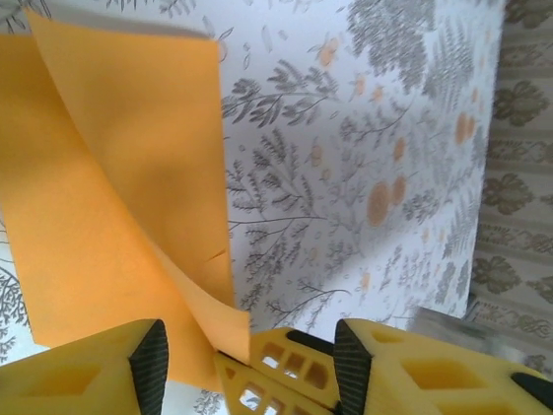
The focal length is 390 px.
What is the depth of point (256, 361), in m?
0.18
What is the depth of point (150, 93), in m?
0.15
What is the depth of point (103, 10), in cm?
13.9
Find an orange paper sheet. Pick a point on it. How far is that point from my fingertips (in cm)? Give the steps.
Where the fingertips would meet: pixel (251, 336), depth ≈ 9.4 cm
Orange paper sheet: pixel (103, 131), depth ≈ 14.4 cm
Forward = object depth - fingertip depth = 14.4 - 9.4 = 5.0 cm
Right of the fingertips ≈ -5.4 cm
Down from the fingertips ≈ -5.8 cm
Straight-line distance = sqrt(forward^2 + right^2 + down^2) = sqrt(5.0^2 + (-5.4)^2 + (-5.8)^2) = 9.4 cm
